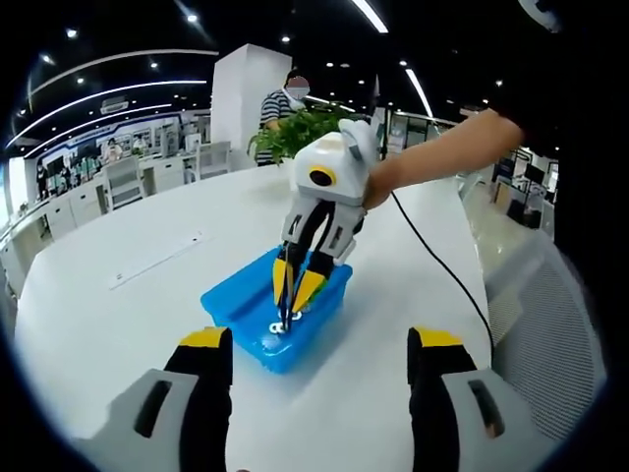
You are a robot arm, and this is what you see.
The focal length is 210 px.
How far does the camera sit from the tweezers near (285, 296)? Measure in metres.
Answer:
0.208 metres
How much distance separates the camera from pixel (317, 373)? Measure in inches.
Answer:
7.5 inches
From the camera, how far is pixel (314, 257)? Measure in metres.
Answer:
0.211 metres
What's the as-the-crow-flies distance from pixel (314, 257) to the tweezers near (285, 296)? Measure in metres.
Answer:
0.052 metres
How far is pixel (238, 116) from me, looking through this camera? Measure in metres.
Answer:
2.613 metres
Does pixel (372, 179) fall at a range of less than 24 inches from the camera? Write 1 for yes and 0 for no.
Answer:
1
